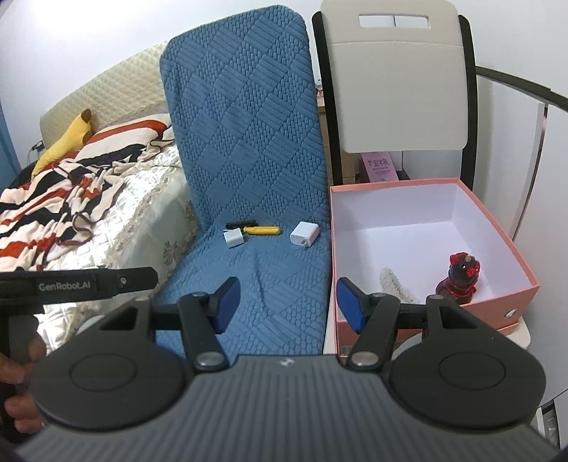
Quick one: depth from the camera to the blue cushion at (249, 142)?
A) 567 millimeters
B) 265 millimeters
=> A) 567 millimeters
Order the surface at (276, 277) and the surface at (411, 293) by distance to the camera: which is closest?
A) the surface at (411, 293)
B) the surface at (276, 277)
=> A) the surface at (411, 293)
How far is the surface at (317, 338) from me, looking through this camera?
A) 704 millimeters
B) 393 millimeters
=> B) 393 millimeters
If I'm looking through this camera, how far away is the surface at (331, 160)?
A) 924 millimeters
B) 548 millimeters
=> B) 548 millimeters
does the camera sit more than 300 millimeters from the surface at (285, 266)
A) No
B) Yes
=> B) Yes
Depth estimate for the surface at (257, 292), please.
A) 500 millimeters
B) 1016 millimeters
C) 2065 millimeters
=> A) 500 millimeters
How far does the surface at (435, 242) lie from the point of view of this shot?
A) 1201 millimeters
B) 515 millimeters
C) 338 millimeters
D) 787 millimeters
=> B) 515 millimeters
